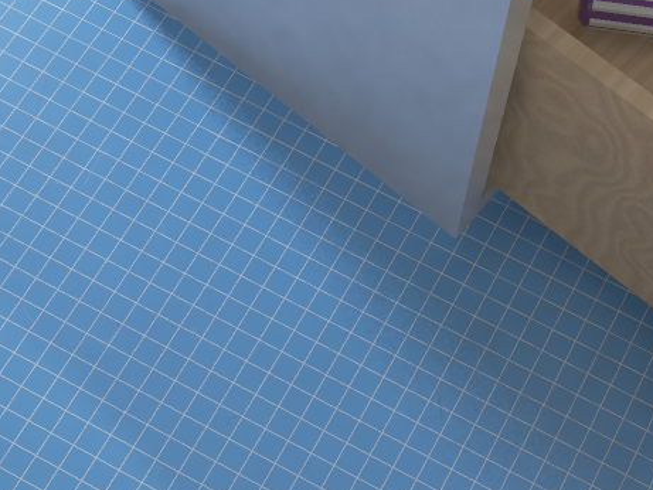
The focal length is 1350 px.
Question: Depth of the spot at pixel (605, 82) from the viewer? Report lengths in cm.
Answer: 46.3 cm

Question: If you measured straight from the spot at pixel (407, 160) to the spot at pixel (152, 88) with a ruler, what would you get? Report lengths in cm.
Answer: 12.9 cm

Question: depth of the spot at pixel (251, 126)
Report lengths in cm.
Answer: 60.9 cm

